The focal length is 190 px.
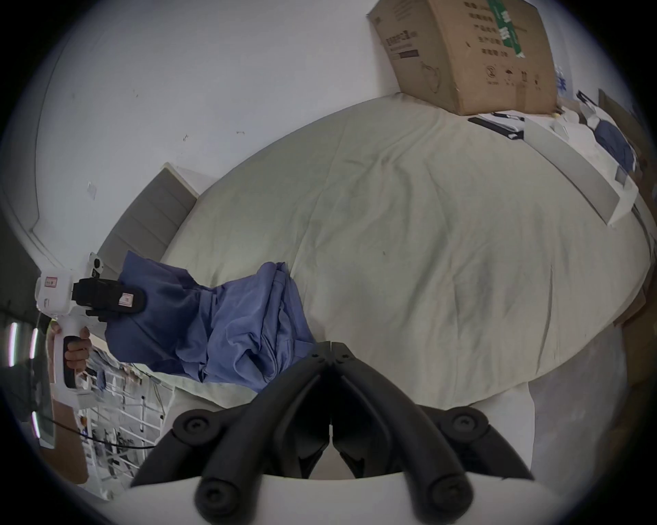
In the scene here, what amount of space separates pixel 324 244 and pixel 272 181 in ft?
1.219

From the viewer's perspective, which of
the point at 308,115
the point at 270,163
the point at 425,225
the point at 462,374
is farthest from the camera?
the point at 308,115

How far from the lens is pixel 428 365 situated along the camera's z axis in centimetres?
15.2

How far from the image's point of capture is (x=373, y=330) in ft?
0.644

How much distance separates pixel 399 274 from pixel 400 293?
24 mm

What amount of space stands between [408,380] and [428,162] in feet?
1.157

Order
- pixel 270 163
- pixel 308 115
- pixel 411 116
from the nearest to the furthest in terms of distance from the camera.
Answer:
1. pixel 411 116
2. pixel 270 163
3. pixel 308 115

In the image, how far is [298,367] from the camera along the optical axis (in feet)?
0.256

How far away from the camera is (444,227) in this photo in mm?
223

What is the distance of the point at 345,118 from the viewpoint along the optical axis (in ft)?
2.233

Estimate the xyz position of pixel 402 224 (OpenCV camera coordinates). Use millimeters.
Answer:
(103, -53, 255)

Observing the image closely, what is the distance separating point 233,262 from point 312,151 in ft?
1.400

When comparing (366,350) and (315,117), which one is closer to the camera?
(366,350)

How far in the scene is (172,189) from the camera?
986 millimetres

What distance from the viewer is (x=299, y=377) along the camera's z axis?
0.071 meters

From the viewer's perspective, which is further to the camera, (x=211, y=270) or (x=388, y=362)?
(x=211, y=270)

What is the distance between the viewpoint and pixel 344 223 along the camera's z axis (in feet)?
0.996

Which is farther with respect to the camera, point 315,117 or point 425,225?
point 315,117

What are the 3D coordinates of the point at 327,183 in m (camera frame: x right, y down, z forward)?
(-0.001, -0.171, 0.396)

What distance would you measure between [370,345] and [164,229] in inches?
50.83

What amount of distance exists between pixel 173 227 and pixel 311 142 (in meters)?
0.995

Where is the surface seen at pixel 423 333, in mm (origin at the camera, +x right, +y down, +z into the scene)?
(95, 70, 171)

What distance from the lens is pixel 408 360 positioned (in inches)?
6.44
